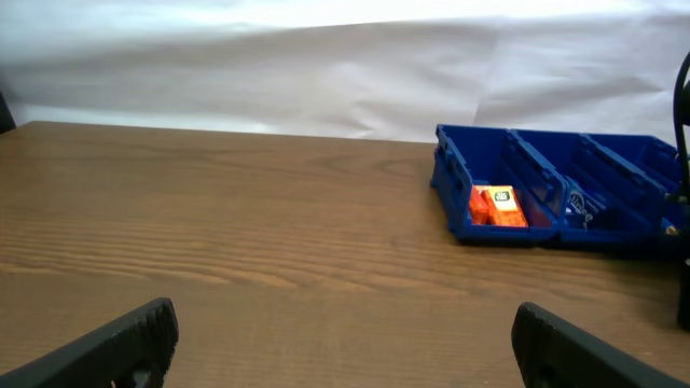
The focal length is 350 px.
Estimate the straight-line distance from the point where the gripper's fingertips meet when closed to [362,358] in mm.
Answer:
192

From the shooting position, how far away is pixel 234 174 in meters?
0.495

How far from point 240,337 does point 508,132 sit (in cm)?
40.0

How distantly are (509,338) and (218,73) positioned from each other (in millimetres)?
540

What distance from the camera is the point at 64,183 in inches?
17.80

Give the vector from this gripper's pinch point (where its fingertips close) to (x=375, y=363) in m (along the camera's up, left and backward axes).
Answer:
(-0.091, -0.029, -0.166)

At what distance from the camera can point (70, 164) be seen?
497 mm

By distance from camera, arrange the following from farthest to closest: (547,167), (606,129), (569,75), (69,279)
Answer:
(606,129)
(569,75)
(547,167)
(69,279)

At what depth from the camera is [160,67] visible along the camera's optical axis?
0.566 metres

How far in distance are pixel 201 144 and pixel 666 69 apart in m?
0.742

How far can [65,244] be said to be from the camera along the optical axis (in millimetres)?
357

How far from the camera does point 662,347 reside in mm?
283

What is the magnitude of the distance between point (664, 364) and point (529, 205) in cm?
17.5

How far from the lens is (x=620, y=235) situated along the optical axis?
362mm

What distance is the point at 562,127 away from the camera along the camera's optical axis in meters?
0.593

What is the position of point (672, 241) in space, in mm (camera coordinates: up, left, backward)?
(-49, -349, -362)

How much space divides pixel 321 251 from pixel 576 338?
304mm

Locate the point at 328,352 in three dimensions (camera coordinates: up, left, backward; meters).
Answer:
(-0.121, 0.007, -0.267)

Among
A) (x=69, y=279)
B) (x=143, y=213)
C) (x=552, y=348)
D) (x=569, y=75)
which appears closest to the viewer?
(x=552, y=348)

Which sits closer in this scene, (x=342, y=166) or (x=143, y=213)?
(x=143, y=213)

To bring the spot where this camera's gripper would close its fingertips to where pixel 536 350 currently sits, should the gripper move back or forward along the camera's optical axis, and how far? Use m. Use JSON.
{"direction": "back", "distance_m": 0.017}

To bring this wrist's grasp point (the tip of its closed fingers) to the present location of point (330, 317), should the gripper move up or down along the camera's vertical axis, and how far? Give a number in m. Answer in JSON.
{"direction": "down", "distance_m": 0.068}

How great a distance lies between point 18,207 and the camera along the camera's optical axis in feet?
1.335

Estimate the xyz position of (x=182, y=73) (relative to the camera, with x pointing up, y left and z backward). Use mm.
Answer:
(199, 253, -569)

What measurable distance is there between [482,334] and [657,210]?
0.234m

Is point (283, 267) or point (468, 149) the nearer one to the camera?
point (283, 267)

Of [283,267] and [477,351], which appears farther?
[283,267]
